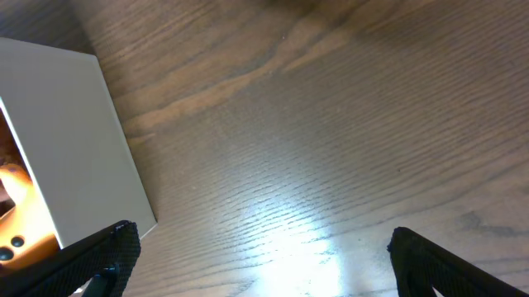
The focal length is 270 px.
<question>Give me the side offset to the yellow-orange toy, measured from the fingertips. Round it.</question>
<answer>Left: 21 centimeters.</answer>
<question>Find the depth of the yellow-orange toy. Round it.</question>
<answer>Approx. 24 centimeters.</answer>
